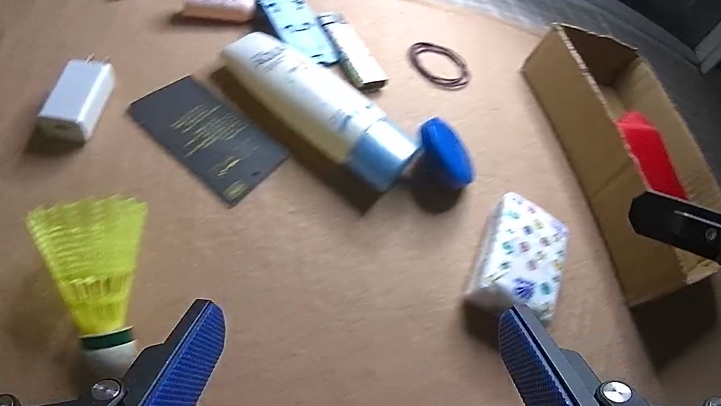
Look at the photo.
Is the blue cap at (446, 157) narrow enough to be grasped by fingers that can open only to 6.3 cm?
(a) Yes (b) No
(a)
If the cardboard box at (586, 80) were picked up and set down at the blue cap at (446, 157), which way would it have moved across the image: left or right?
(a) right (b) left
(b)
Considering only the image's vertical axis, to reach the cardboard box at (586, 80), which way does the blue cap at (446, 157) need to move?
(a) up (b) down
(a)
